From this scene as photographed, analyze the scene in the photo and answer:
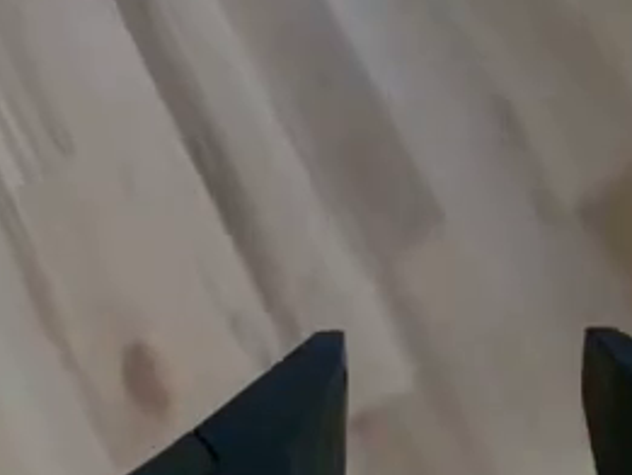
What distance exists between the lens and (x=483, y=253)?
12.19 inches

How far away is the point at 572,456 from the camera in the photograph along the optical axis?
293mm

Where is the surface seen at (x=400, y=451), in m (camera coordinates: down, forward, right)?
(0.086, 0.314, 0.035)

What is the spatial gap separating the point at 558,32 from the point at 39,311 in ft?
0.848

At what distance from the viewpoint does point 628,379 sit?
85 millimetres

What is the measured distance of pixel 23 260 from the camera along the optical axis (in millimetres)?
378

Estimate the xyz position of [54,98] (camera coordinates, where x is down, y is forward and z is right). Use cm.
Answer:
(-6.5, 38.0, -12.0)

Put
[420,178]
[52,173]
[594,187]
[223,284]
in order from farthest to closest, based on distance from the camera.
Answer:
[52,173]
[223,284]
[420,178]
[594,187]

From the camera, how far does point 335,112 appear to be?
1.096 feet

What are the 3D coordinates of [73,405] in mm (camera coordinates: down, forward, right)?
(75, 362, -106)

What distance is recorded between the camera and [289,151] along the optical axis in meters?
0.339

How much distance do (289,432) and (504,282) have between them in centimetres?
24.4

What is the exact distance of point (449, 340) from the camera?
0.311 meters

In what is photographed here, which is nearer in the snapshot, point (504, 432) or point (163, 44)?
point (504, 432)

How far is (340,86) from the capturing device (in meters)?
0.335

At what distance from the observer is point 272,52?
346 millimetres

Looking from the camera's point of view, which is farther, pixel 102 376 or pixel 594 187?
pixel 102 376

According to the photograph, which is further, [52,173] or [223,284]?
[52,173]

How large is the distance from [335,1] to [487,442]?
0.195 metres

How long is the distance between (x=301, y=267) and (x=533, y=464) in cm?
12.2

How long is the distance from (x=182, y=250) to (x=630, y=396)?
283 millimetres

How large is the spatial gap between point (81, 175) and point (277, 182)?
0.315ft

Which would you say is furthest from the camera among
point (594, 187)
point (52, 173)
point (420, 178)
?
point (52, 173)
